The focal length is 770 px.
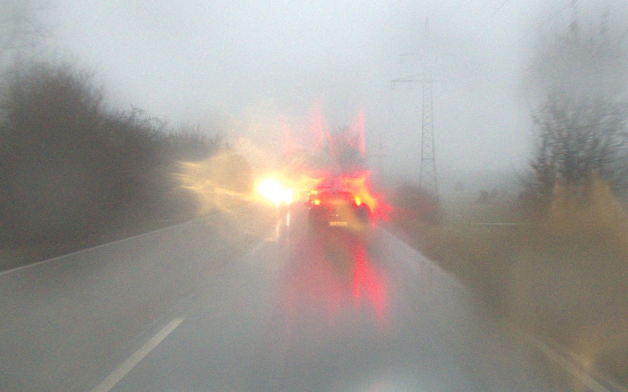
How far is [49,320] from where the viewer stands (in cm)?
834

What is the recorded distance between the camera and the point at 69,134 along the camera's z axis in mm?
32926

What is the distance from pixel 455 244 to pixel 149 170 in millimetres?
28457

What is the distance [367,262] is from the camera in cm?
2061

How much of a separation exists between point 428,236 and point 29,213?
1430 cm

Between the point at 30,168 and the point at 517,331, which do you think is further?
the point at 30,168

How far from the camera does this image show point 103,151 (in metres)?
38.8

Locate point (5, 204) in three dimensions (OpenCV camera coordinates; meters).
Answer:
(-9.85, 0.25, 24.96)

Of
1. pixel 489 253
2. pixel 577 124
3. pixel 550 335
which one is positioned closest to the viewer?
pixel 550 335

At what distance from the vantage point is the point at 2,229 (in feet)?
77.2

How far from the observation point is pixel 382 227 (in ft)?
68.2

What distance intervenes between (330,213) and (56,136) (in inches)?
583

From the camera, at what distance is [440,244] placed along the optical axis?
1911 centimetres

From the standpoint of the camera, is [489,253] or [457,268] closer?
[457,268]

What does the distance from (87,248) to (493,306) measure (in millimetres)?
11545

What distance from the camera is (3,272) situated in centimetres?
1374

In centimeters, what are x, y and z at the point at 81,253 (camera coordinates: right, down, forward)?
(-520, 122, 1746)

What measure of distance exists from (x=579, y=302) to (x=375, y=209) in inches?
459

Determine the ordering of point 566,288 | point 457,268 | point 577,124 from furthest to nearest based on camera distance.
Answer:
point 577,124
point 457,268
point 566,288

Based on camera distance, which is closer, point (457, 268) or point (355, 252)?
point (457, 268)

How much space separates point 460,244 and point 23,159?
1663cm

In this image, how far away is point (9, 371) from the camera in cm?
646

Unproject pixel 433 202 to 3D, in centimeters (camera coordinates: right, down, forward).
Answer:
(742, 41, 4756)
